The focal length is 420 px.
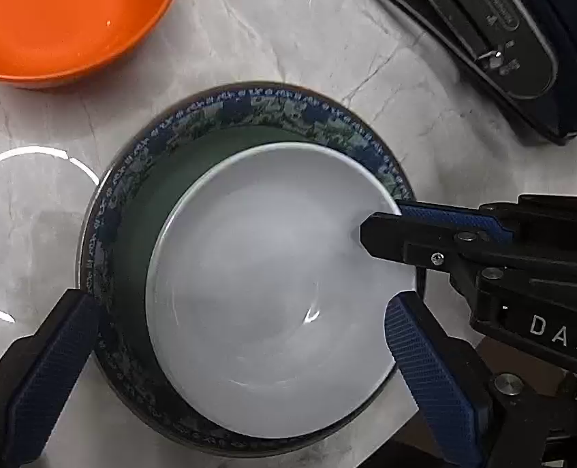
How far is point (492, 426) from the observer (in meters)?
0.07

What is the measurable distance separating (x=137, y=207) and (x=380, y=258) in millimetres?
99

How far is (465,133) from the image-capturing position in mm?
289

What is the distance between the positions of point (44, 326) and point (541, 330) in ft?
0.41

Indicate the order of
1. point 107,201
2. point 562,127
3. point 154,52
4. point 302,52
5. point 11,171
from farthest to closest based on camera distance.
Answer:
point 562,127 → point 302,52 → point 154,52 → point 11,171 → point 107,201

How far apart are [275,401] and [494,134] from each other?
0.27 metres

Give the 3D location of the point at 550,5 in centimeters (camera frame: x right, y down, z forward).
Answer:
(16.8, -13.2, 19.4)

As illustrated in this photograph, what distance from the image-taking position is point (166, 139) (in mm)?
144

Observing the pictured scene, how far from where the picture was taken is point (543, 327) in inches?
3.65

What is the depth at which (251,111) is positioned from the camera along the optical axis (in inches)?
6.37

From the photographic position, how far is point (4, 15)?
141 millimetres

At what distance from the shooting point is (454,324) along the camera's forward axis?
27.8cm

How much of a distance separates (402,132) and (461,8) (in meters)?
0.10

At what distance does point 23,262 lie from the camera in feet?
0.52

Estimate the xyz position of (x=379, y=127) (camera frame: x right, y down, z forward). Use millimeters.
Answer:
(57, -64, 248)

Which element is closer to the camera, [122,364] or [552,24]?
[122,364]

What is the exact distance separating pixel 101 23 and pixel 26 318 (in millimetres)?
141

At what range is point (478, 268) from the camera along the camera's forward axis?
4.93 inches

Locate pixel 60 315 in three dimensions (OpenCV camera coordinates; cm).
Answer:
(-5.7, 2.2, 9.4)

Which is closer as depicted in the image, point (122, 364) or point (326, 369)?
point (122, 364)

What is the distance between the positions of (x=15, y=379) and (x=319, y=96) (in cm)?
14.8

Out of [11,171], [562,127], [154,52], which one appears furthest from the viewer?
[562,127]

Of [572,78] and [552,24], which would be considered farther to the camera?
[572,78]
